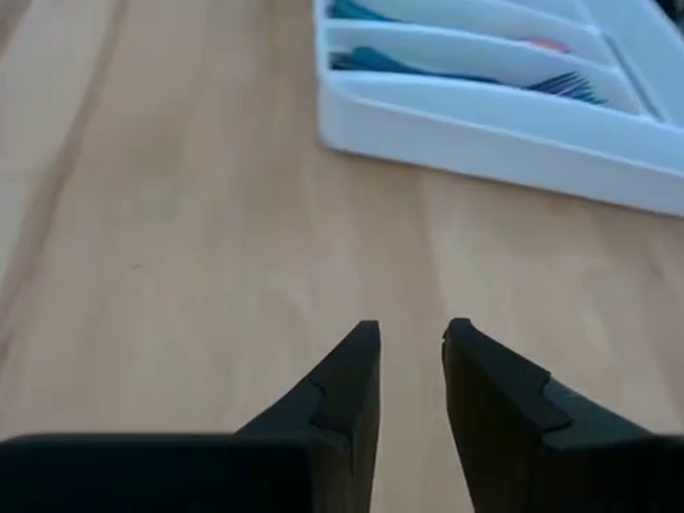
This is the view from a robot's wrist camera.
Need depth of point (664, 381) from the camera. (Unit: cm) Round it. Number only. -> 26
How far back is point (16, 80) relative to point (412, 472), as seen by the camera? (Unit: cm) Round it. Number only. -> 5
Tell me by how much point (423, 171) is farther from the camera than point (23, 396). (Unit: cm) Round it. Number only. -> 13
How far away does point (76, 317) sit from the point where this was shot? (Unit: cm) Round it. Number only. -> 19
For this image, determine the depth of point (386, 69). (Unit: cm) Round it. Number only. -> 32
